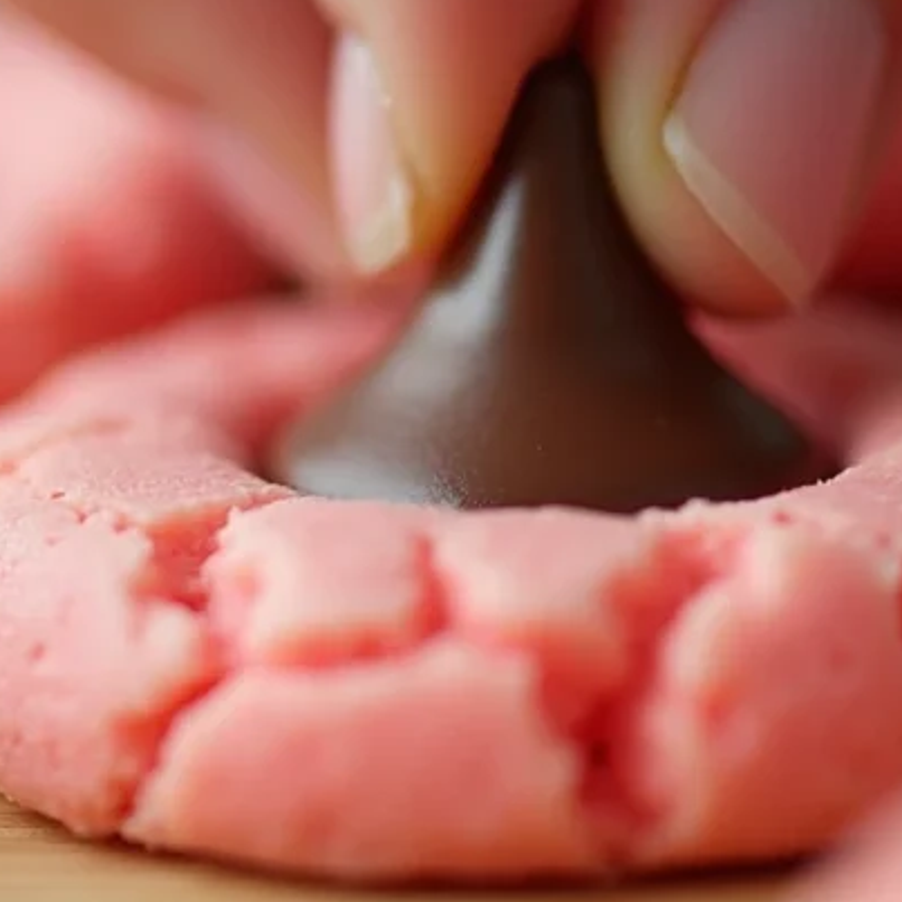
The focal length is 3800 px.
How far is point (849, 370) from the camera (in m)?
0.172
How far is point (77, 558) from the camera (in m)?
0.148
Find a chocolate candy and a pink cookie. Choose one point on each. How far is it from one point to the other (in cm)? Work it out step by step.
Chocolate candy: at (547, 356), depth ≈ 15.8 cm
Pink cookie: at (502, 616), depth ≈ 13.9 cm
Offset in the image plane ≈ 1.0 cm
Depth offset = 15.8 − 13.9 = 1.9 cm
Total distance = √(offset in the image plane² + depth offset²) = √(1.0² + 1.9²) = 2.1 cm
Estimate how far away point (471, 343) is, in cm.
16.0
